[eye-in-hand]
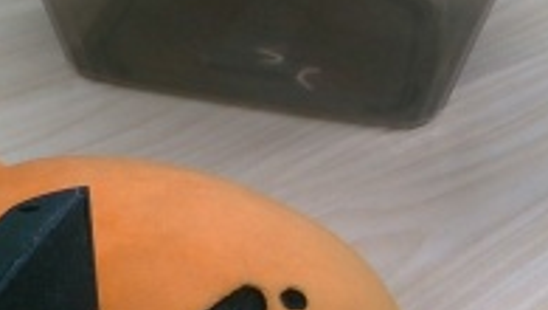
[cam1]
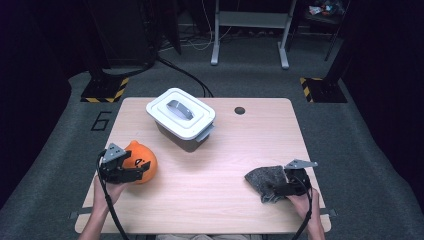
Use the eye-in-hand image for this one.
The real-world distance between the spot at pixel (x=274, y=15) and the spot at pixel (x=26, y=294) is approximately 0.200 m.
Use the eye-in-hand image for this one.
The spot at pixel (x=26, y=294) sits 0.075 m from the camera.
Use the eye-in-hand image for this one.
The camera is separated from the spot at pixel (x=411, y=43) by 0.256 m.
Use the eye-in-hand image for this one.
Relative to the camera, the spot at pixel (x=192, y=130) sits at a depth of 0.297 m.
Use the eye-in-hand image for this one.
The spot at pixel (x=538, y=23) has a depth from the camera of 0.364 m.
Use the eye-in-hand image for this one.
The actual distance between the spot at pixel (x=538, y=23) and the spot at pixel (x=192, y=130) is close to 0.217 m.
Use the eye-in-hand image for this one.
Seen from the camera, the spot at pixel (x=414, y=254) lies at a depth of 0.254 m.
